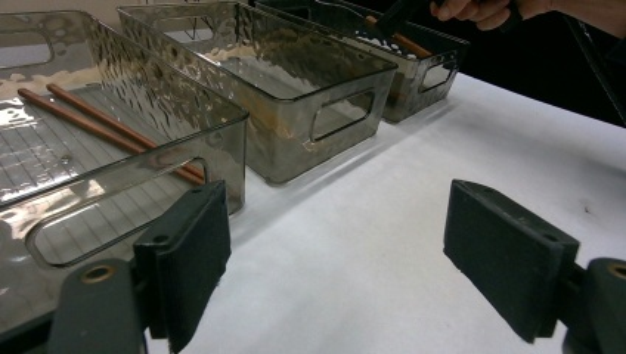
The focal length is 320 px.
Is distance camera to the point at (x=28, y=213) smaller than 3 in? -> no
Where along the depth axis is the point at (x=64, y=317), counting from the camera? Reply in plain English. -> Roughly 2.0 in from the viewpoint.
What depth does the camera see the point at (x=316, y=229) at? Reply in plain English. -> 9.1 in or so.
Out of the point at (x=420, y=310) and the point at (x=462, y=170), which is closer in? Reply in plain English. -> It's the point at (x=420, y=310).
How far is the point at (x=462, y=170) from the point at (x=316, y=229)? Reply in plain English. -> My estimate is 6.9 in.
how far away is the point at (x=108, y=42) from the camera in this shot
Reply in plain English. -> About 11.5 in.
